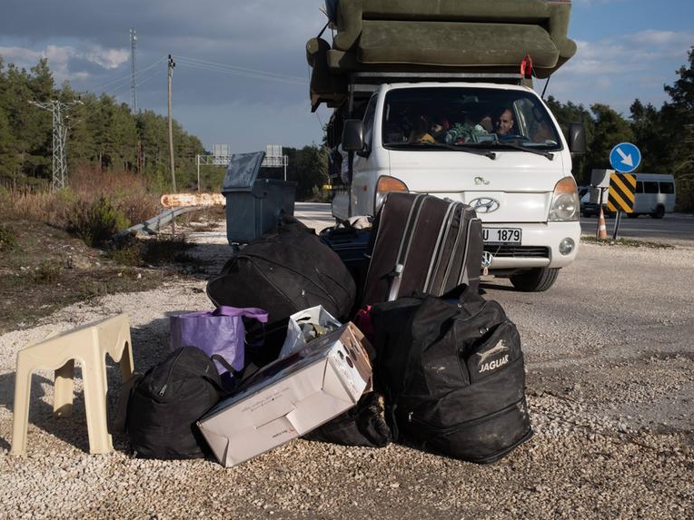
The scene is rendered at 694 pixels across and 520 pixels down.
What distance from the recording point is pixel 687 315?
662 centimetres

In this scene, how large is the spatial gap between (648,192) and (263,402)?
122 feet

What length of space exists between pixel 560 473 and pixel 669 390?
1547 millimetres

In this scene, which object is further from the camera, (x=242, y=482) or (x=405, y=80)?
(x=405, y=80)

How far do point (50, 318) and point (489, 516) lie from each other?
487 cm

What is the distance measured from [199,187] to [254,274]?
74190 mm

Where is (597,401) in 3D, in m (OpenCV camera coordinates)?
(1.47, 0.83, 4.01)

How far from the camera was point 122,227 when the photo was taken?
13943mm

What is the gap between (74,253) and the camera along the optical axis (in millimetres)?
10521

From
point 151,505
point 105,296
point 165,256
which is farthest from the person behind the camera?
point 165,256

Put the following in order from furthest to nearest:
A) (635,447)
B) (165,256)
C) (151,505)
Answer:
1. (165,256)
2. (635,447)
3. (151,505)

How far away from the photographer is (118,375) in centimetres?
458

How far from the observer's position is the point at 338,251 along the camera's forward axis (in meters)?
5.41

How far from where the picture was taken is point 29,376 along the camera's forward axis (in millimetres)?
3338

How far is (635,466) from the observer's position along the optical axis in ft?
10.3

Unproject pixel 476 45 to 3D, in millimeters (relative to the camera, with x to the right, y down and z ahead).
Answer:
(1427, -2364, 7551)

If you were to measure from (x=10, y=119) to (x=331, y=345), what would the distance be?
2272 inches

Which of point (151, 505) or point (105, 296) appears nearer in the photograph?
point (151, 505)

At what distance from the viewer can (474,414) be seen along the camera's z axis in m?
3.14

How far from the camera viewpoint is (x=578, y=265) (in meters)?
11.1

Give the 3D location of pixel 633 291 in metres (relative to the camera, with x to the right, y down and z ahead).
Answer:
(3.41, 0.38, 8.15)

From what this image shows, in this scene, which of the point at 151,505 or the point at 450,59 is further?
the point at 450,59

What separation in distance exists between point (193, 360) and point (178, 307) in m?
3.55
